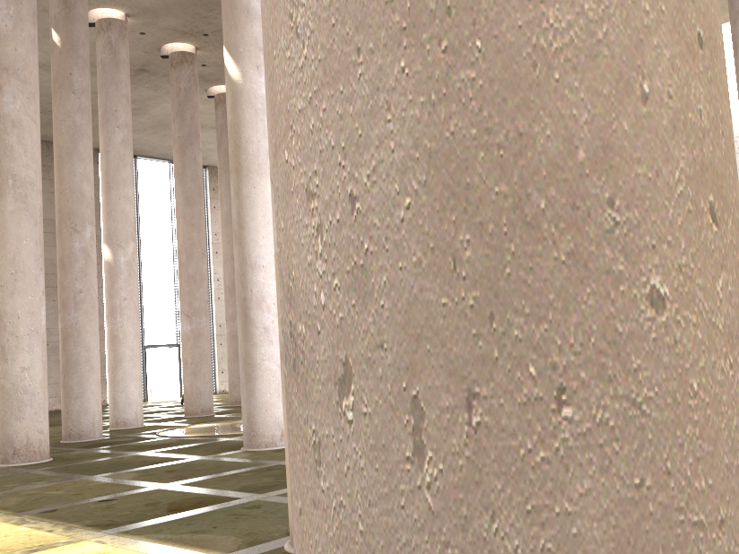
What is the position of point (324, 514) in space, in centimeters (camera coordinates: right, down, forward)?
(-7, 34, 116)

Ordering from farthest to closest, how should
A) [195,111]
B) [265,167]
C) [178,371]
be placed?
[178,371], [195,111], [265,167]

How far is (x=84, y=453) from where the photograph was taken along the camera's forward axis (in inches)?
569

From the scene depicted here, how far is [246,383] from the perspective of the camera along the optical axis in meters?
13.1

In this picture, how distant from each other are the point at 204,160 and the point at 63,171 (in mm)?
19194

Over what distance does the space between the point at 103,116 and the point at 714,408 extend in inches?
822

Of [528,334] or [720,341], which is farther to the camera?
[720,341]

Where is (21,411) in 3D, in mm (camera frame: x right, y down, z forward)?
(-5726, 2207, 13352)

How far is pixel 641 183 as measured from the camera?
3.43ft

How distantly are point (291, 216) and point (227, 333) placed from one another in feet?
82.7

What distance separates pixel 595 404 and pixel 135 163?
3556cm

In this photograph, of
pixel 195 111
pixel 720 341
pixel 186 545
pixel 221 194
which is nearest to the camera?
pixel 720 341

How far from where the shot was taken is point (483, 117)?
1041 millimetres

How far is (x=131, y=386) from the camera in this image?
19646 mm

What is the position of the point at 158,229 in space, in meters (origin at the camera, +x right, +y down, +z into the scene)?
(-9.15, -2.04, 34.95)

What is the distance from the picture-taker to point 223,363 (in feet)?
120

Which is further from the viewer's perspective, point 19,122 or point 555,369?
point 19,122

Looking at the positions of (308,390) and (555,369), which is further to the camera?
(308,390)

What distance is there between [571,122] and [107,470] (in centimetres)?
1190

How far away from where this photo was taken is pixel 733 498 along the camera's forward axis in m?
1.06

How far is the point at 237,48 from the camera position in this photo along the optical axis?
44.3 feet

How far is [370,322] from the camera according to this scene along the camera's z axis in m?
1.09

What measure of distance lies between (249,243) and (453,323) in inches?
486
